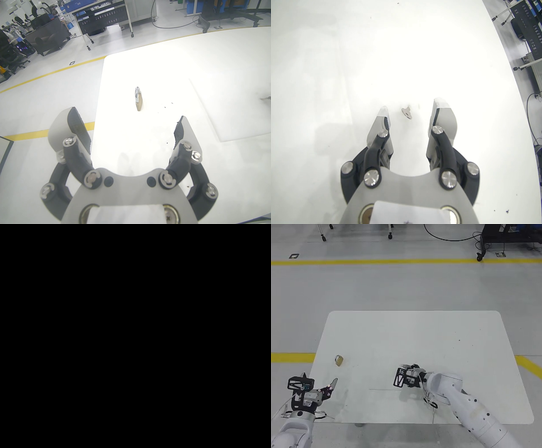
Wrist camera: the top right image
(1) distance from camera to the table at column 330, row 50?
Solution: 5.6 inches
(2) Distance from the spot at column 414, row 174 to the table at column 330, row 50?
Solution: 8.8 inches
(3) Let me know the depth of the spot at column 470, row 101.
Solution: 8.8 inches
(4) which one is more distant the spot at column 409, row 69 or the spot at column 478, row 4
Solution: the spot at column 478, row 4
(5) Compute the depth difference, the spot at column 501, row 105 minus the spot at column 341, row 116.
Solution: 4.9 inches
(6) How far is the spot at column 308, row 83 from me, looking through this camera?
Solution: 5.1 inches
